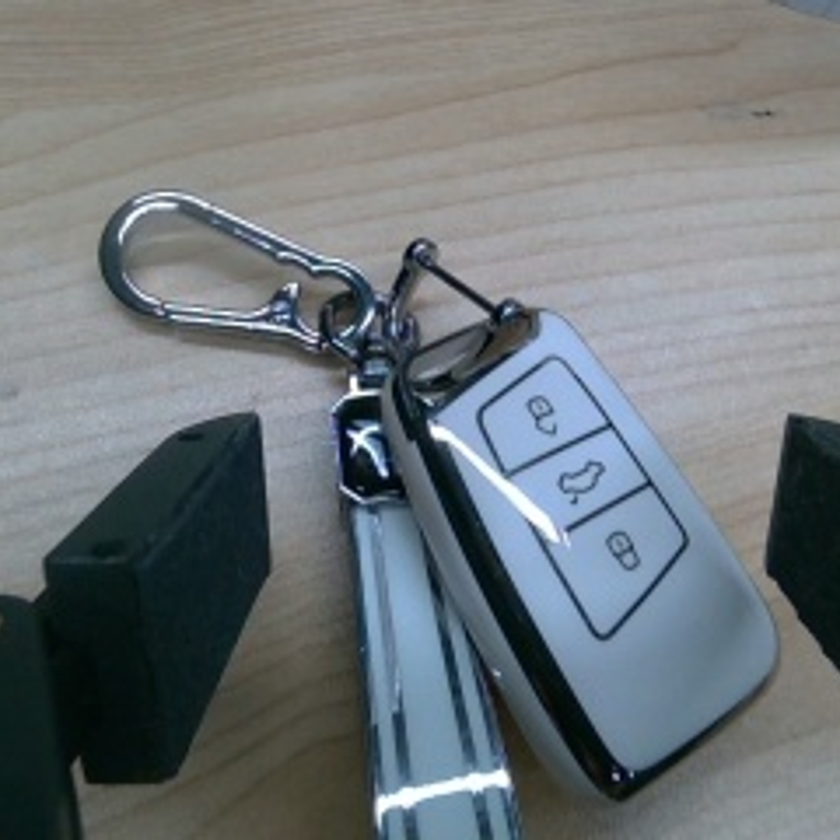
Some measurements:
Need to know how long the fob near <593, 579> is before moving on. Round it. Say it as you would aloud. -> Six centimetres
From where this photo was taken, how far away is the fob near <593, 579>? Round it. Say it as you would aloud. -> Ten centimetres
